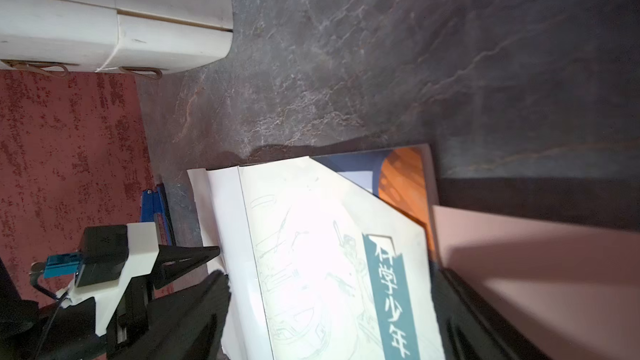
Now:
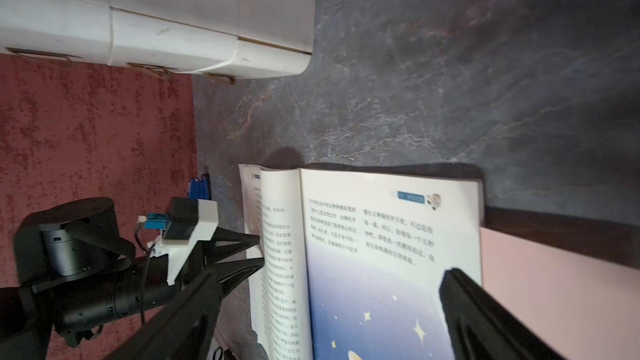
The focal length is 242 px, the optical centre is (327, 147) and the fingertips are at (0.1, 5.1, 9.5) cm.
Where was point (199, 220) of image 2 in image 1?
[129, 253]
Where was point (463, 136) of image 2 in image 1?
[392, 105]
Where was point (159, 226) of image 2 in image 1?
[69, 271]
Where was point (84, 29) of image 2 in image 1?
out of view
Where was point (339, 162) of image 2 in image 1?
[273, 155]
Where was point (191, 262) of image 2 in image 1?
[129, 299]
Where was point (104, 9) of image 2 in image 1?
out of view
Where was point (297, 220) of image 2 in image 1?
[243, 223]
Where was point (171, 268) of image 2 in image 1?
[100, 314]
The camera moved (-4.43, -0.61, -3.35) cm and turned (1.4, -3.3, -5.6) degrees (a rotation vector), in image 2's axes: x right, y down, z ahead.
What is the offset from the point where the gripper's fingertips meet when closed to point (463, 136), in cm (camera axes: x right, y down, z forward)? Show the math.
Same point in image 1: (392, 105)
Lens distortion: small
Corrected for the turn = (392, 105) rotated by (-1.4, 3.3, 5.6) degrees = (410, 118)
Shift in x = 410 - 463 = -53 px
Pixels from centre = 410 - 327 = 83 px
Depth = (focal length · move right - pixels from centre · move ahead) / shift = (242 · (-4.43) - 83 · (-3.35)) / (-53) = (-1072.06 - (-278.05)) / (-53) = -794.01 / (-53) = 15.0 cm
Right of the camera = (x - centre x) · depth / focal length = (463 - 327) · 15.0 / 242 = 8.4 cm
Down from the camera = (y - centre y) · depth / focal length = (136 - 147) · 15.0 / 242 = -0.7 cm
Offset = (right, down, depth) - fingertips = (8.4, -0.7, 15.0) - (0.1, 5.1, 9.5) = (8.3, -5.8, 5.5) cm
Between the fingers? no
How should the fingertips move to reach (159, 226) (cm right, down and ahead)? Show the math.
Same point in image 1: (69, 271)
Lens distortion: small
Corrected for the turn = (69, 271) rotated by (-1.4, 3.3, 5.6) degrees = (84, 247)
Shift in x = 84 - 159 = -75 px
Pixels from centre = 84 - 327 = -243 px
Depth = (focal length · move right - pixels from centre · move ahead) / shift = (242 · (-4.43) - (-243) · (-3.35)) / (-75) = (-1072.06 - 814.05) / (-75) = -1886.11 / (-75) = 25.1 cm
Right of the camera ≈ -17.5 cm
Down from the camera ≈ 7.7 cm
Offset = (right, down, depth) - fingertips = (-17.5, 7.7, 25.1) - (0.1, 5.1, 9.5) = (-17.6, 2.6, 15.6) cm
Between the fingers? no
